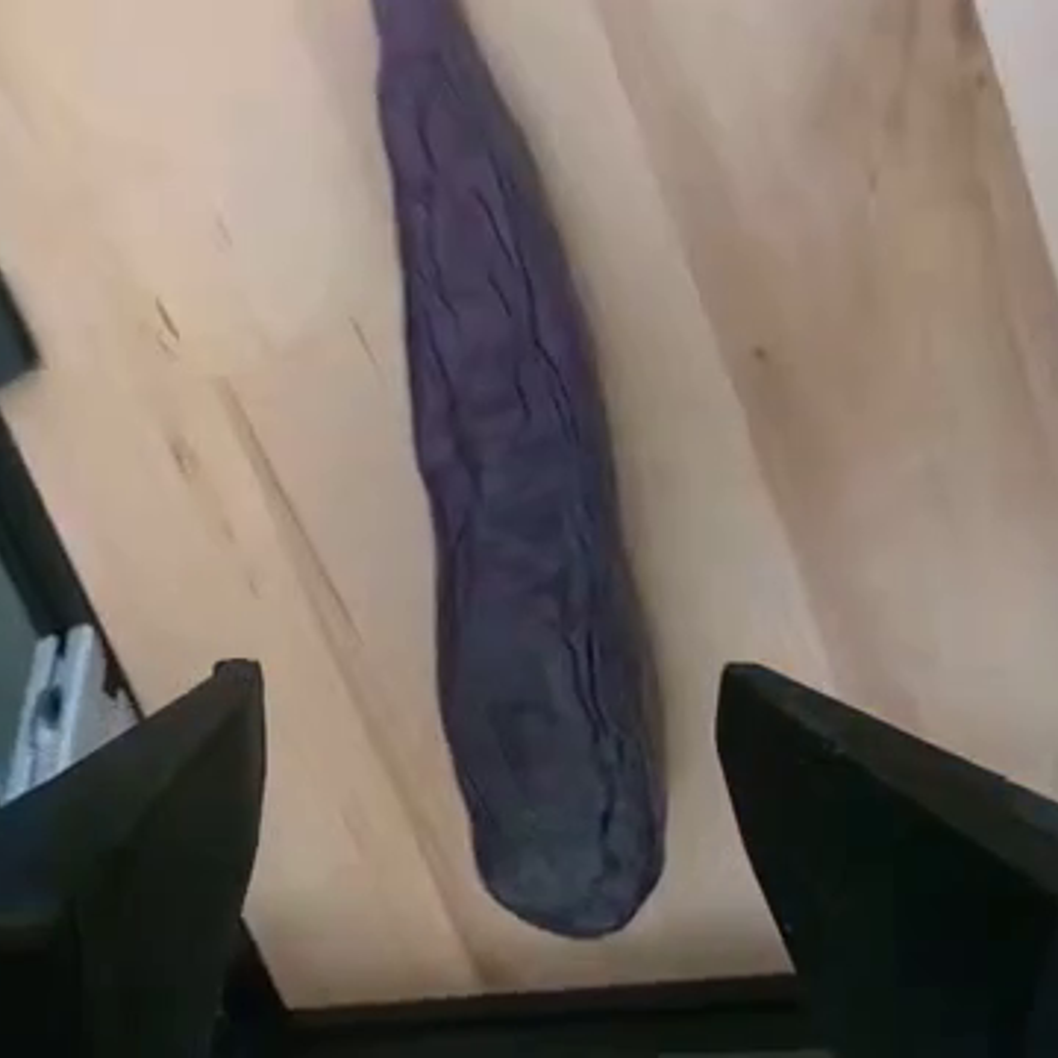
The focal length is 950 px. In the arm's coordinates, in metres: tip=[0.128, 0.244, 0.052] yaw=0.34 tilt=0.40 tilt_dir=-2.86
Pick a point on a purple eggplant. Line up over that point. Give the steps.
Purple eggplant: pixel (530, 559)
Spot straight below the gripper: (608, 552)
Gap right in the picture ≈ -0.012 m
Gap up in the picture ≈ -0.001 m
Picture right, in the arm's axes = (cos(yaw), sin(yaw)) = (cos(0.34), sin(0.34)) = (0.943, 0.333)
Picture up, in the arm's axes = (-sin(yaw), cos(yaw)) = (-0.333, 0.943)
Move = gap right · picture right + gap up · picture up = -0.012 · (0.943, 0.333) + (-0.001) · (-0.333, 0.943) = (-0.011, -0.005) m
New position = tip + move = (0.128, 0.244) + (-0.011, -0.005) = (0.117, 0.239) m
Distance to move = √((-0.011)² + (-0.005)²) = 0.012 m
Lined up already (within 0.02 m)? 0.012 < 0.02, so yes
